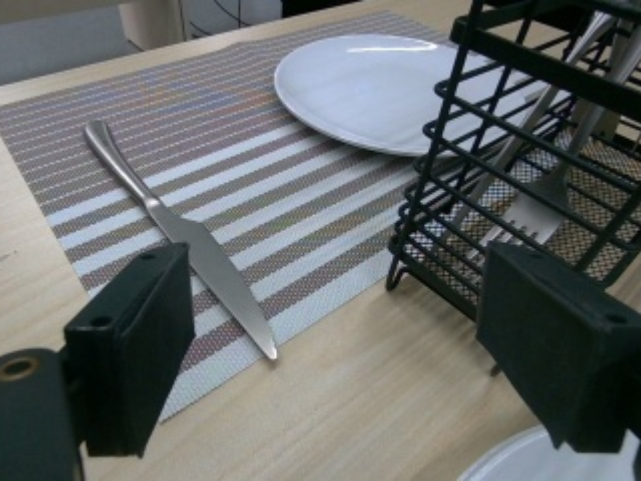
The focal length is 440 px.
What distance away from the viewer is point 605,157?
0.291 m

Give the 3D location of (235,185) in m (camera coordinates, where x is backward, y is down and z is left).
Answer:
(-0.279, -0.035, 0.055)

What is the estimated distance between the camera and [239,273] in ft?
0.727

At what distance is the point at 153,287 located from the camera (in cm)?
7.5

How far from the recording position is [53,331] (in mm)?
196

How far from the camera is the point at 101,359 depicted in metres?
0.062

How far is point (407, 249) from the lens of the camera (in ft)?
0.733

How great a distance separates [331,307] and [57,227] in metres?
0.163

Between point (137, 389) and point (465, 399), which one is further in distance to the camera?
point (465, 399)

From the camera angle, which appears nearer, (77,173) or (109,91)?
(77,173)

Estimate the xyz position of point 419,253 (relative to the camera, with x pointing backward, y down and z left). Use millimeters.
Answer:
(-220, 7, -49)

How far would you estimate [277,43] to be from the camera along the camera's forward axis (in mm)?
444

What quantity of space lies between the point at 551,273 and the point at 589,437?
0.092ft

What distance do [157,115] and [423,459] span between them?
296mm

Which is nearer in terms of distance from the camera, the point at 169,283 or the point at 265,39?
the point at 169,283

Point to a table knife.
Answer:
(183, 235)

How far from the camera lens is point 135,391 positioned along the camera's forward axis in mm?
66
